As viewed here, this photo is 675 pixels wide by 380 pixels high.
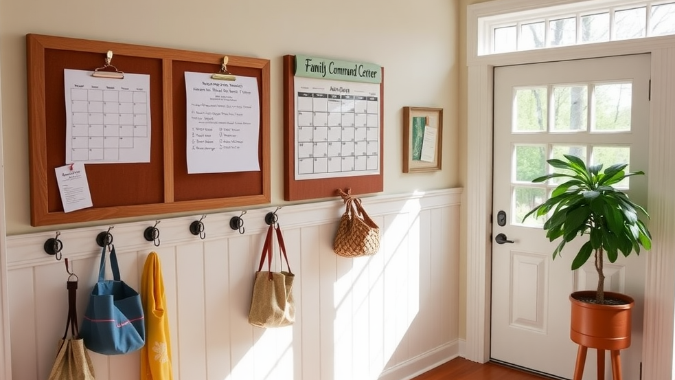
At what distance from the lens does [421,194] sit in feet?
11.8

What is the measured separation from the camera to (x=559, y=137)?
3.48 metres

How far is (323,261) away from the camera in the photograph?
3047mm

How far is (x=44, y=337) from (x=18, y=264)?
0.89ft

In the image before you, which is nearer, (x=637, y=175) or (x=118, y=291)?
(x=118, y=291)

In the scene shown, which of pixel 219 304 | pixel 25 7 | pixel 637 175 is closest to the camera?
pixel 25 7

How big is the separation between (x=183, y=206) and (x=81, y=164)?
0.43 metres

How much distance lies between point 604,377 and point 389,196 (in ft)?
4.72

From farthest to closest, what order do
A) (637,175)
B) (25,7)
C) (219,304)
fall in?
(637,175) > (219,304) > (25,7)

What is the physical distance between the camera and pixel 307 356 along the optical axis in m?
3.02

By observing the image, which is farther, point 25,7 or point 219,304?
point 219,304

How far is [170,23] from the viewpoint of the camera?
7.91 feet

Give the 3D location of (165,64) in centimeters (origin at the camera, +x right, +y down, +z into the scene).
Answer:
(-64, -47, 237)

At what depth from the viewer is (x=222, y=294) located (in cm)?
263

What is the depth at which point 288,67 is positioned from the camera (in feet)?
9.18

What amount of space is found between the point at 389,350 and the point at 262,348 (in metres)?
0.93

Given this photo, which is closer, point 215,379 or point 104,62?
point 104,62

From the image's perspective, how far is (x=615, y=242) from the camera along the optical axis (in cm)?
295

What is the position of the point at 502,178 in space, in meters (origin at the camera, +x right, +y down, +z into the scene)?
(0.97, -0.07, 3.73)

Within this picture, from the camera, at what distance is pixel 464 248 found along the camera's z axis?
3.91m

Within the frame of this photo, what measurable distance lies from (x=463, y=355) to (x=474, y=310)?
32 centimetres

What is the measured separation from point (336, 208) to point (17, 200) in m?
1.45

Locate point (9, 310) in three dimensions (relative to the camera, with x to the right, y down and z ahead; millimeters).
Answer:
(-1049, 386, 2035)
